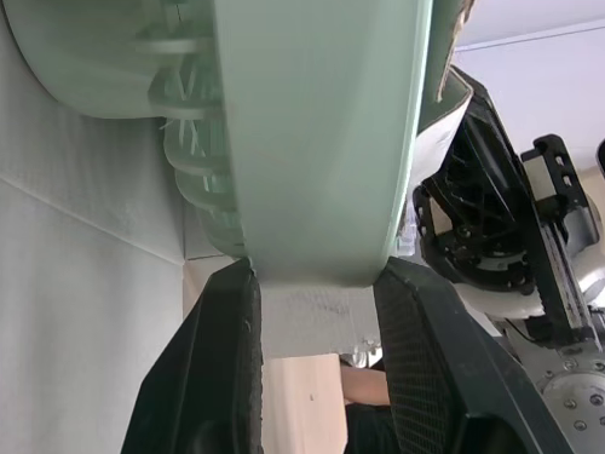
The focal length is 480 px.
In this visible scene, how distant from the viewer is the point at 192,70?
2.74 inches

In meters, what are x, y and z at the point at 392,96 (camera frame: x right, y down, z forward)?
(0.012, -0.017, 0.064)

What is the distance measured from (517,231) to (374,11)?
13.7 cm

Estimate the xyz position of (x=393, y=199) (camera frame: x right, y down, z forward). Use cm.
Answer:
(1.4, -0.4, 7.4)

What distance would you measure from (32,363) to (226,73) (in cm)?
9.3

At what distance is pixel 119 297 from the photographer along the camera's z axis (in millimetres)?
155

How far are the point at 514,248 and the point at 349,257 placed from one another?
12.3 centimetres

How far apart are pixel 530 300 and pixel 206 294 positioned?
0.161 metres

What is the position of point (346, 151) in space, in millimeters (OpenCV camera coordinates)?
(6, -11, 68)

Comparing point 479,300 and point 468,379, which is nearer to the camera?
point 468,379

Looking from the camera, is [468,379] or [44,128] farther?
[44,128]

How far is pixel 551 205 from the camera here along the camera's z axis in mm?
166

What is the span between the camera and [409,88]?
0.209 ft

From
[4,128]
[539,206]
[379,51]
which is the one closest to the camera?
[379,51]

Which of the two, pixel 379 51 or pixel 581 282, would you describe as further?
pixel 581 282

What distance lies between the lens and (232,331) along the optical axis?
0.068 m

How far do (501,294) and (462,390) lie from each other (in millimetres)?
149

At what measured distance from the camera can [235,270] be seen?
0.267 ft

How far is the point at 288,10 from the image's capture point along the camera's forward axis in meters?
0.060

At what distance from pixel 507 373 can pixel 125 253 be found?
13.3 centimetres

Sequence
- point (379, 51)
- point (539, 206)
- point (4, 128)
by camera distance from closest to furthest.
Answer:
point (379, 51) < point (4, 128) < point (539, 206)

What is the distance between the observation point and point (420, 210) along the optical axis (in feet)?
0.665

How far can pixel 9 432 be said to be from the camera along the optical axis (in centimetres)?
10.4
